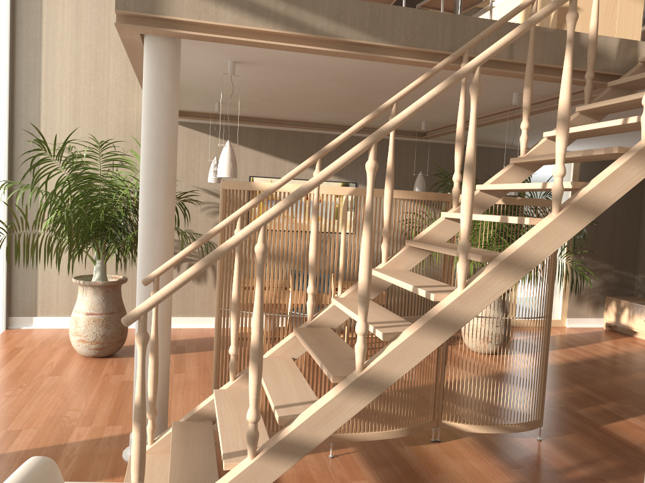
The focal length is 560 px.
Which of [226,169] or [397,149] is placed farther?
[397,149]

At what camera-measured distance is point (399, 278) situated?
277cm

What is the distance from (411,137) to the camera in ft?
22.6

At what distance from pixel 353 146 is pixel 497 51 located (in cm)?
459

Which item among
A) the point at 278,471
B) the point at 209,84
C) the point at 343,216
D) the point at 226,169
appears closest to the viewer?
the point at 278,471

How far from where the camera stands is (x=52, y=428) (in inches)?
141

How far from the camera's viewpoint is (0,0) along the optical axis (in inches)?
217

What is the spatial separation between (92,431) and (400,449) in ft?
6.49

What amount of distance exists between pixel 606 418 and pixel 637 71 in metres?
2.57

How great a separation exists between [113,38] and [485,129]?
4140 millimetres

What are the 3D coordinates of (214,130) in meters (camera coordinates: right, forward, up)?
(-1.24, 6.42, 1.28)

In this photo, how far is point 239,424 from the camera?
2563mm

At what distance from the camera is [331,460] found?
11.0 feet

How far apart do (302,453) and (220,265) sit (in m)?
1.49

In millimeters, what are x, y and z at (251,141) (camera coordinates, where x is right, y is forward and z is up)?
(-828, 6528, 1174)

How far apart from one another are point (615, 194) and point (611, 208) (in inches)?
237

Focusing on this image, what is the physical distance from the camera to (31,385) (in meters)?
4.35

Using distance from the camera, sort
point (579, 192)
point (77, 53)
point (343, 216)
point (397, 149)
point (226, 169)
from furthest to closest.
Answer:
1. point (397, 149)
2. point (77, 53)
3. point (226, 169)
4. point (343, 216)
5. point (579, 192)

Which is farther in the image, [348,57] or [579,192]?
[348,57]

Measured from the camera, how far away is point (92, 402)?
4059mm

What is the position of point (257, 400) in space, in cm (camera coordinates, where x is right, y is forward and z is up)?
(-25, 214, -61)

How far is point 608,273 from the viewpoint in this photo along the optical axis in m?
7.84

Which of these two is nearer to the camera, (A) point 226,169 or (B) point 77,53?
(A) point 226,169
